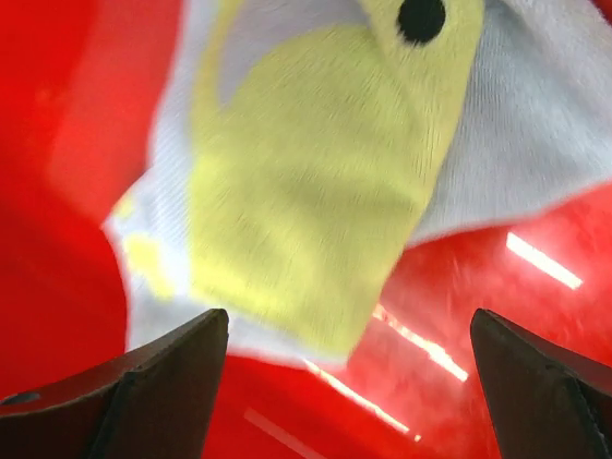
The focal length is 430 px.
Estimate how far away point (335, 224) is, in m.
0.18
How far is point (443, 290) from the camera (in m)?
0.20
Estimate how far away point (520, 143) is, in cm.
15.2
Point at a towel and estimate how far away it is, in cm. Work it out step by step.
Position in the image: (323, 143)
Edge pixels: (140, 180), (609, 180)
Size in the image = 609 - 140 = 469 px
True size ≈ 19.3 cm
Depth = focal length × true size / size in the image = 430 × 19.3 / 469 = 17.7 cm
